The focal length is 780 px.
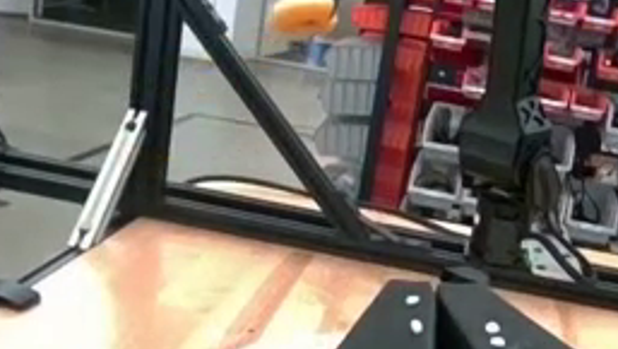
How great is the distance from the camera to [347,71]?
8.868 feet

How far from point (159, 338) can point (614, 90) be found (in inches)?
73.23

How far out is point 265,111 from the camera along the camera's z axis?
753 mm

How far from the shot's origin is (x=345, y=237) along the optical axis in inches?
30.19

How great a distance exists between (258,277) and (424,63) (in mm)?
1729

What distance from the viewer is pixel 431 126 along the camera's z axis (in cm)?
230.3

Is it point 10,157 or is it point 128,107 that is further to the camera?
point 10,157

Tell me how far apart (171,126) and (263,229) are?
139 millimetres

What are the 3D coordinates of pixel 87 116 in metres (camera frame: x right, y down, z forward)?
(-0.994, -0.262, 3.585)

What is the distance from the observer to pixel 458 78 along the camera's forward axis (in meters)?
2.27

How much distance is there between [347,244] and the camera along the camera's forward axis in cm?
76.3

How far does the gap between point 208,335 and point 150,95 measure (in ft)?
0.94

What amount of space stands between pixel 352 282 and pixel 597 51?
166.0 cm

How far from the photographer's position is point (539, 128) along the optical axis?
0.69 m

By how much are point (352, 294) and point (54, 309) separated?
0.24 m

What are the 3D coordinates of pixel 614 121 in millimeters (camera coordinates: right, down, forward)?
(861, -148, 2135)

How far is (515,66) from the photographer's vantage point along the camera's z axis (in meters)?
0.68

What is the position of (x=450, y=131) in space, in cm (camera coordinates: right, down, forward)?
(42.3, -12.8, 228.2)

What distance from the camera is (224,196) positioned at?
0.83 m
